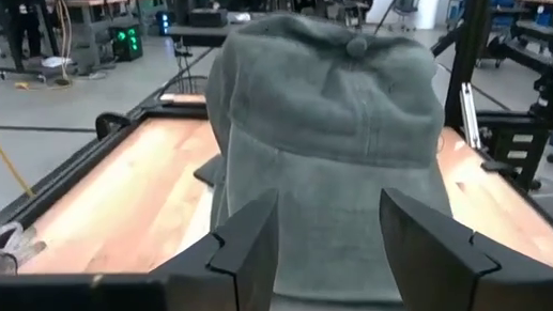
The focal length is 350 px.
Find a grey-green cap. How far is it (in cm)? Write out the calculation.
Location: (325, 125)
Opposite edges: (223, 162), (436, 154)
Span in the image = √((436 - 223)² + (162 - 154)²) = 213 px
Physical span ≈ 13.7 cm
Distance = focal length × physical span / span in the image = 350 × 13.7 / 213 = 22.5 cm
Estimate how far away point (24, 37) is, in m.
4.099
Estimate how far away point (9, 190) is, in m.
2.007
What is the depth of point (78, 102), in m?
3.394
